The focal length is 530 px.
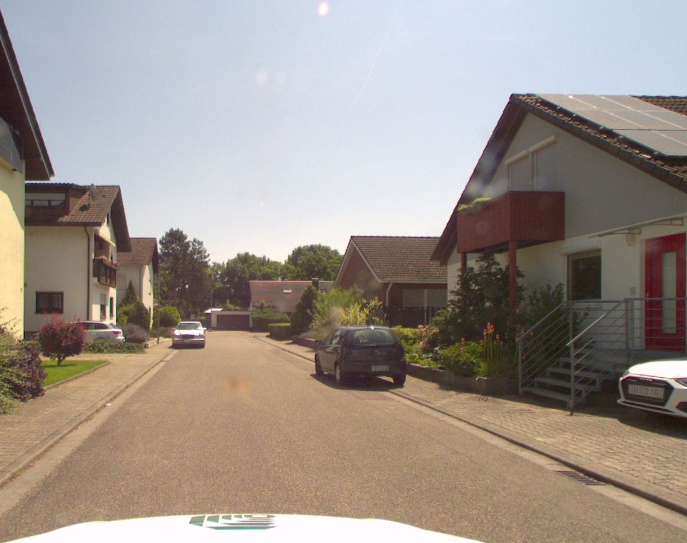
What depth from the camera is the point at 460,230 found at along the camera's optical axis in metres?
16.4

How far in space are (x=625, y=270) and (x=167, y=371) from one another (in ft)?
36.4

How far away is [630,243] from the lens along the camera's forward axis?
12319mm

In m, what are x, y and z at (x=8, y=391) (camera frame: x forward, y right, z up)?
(7.66, -5.56, -1.95)

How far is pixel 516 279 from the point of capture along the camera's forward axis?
636 inches

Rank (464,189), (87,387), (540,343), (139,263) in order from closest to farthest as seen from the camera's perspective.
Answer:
(87,387) < (540,343) < (464,189) < (139,263)

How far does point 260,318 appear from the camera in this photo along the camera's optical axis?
6458 centimetres

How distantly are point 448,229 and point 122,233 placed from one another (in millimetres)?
23535

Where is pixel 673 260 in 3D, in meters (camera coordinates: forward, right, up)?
(11.52, 5.88, 0.13)

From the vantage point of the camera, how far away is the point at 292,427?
705cm

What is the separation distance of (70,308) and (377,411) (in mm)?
22137

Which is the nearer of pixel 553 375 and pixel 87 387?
pixel 87 387

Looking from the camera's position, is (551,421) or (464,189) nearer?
(551,421)

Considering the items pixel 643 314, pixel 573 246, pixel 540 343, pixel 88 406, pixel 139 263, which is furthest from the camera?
pixel 139 263

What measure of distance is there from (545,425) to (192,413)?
517cm

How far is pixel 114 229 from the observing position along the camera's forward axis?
3346 cm

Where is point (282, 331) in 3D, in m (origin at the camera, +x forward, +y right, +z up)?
(40.61, -4.94, -4.61)

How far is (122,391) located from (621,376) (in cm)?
895

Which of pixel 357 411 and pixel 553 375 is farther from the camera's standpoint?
pixel 553 375

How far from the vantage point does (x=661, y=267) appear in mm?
11768

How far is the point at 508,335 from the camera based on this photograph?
43.0 feet

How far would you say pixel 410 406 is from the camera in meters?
9.67

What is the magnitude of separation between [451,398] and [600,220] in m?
5.44
